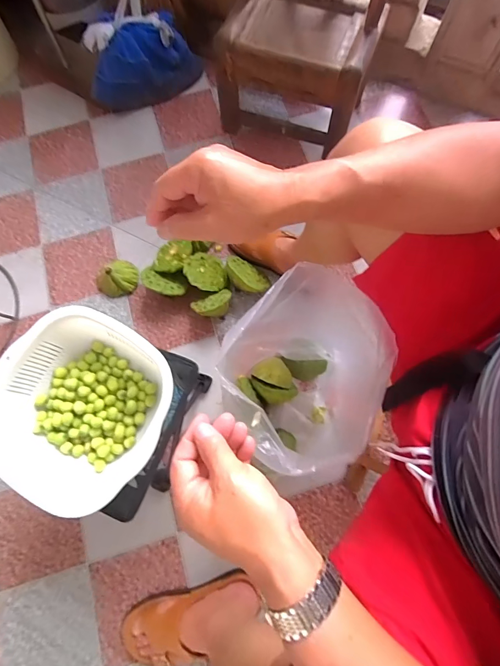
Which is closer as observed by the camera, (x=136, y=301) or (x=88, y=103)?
(x=136, y=301)

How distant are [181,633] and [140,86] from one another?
1281mm

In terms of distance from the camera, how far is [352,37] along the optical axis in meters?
0.741

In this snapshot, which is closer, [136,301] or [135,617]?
[135,617]

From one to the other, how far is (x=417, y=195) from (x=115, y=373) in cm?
52.4

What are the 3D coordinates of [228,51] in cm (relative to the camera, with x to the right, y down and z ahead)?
(-4.8, -63.9, 75.1)

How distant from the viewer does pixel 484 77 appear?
891 millimetres

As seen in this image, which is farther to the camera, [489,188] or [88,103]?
[88,103]

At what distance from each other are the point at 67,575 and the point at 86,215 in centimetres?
82.6

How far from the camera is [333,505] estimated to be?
74.0 centimetres

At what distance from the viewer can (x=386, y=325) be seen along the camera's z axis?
45.5 cm

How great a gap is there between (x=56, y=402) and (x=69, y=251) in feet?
1.561

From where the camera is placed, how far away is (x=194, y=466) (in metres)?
0.315

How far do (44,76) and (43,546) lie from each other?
1.276 m

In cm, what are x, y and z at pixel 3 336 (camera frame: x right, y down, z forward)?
(-58.8, 0.5, 82.7)

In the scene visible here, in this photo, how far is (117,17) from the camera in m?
0.858

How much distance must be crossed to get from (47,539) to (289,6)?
130.0 cm

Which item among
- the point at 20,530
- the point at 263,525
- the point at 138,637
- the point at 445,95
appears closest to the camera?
the point at 263,525

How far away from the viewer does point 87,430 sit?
57.2cm

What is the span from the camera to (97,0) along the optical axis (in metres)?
1.045

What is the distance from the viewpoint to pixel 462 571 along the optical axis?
354 millimetres

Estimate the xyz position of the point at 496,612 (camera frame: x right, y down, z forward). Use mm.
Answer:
(229, 257, 330)

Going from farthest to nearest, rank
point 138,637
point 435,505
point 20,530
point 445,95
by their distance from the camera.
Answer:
point 445,95 → point 20,530 → point 138,637 → point 435,505
